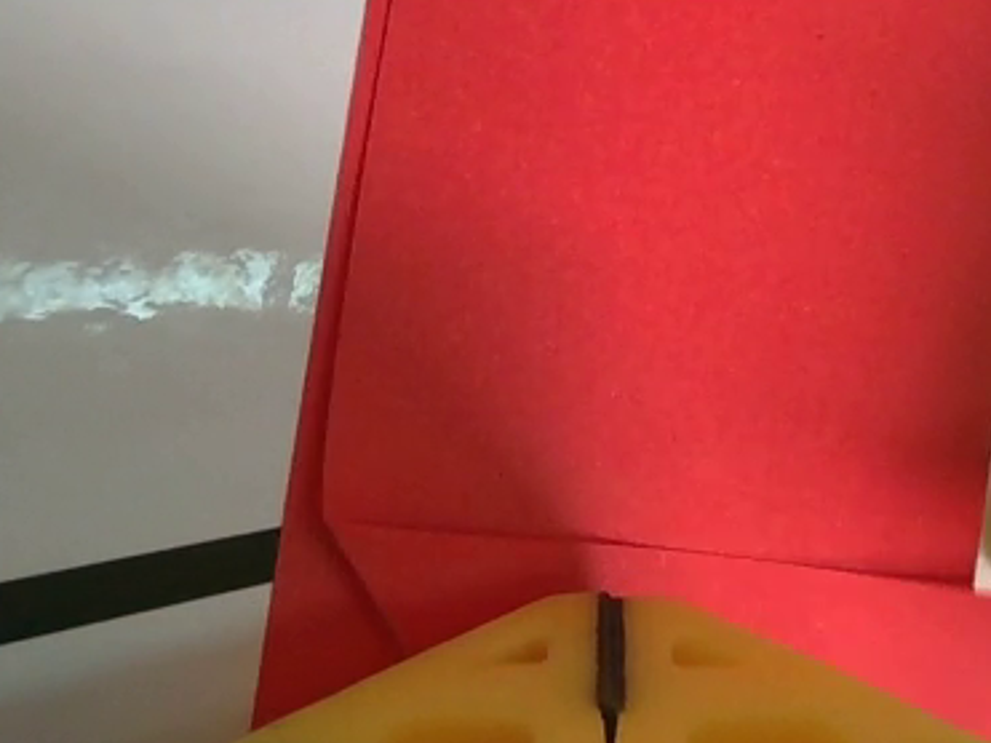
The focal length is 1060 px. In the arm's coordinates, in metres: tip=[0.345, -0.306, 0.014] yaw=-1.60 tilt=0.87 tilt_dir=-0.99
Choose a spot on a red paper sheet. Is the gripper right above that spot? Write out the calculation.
Red paper sheet: at (669, 273)
Going straight down, the gripper lands at: (586, 640)
Error right in the picture ≈ 0.010 m
Error up in the picture ≈ 0.033 m
Picture right, in the arm's axes = (cos(yaw), sin(yaw)) = (cos(-1.60), sin(-1.60)) = (-0.029, -1.000)
Picture up, in the arm's axes = (-sin(yaw), cos(yaw)) = (1.000, -0.029)
Move = error right × picture right + error up × picture up = 0.010 × (-0.029, -1.000) + 0.033 × (1.000, -0.029) = (0.033, -0.011) m
Target = tip + move = (0.345, -0.306) + (0.033, -0.011) = (0.378, -0.317) m
Distance to move = √(0.033² + (-0.011)²) = 0.035 m
Lined up (within 0.02 m)? 0.035 ≥ 0.02, so no
